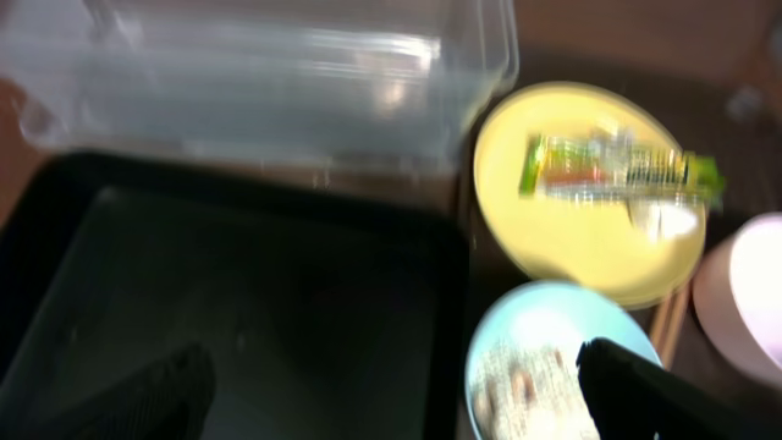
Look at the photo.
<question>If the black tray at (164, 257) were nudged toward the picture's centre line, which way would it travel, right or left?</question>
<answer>Right</answer>
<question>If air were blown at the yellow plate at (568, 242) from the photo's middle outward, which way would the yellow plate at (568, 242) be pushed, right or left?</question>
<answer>Right</answer>
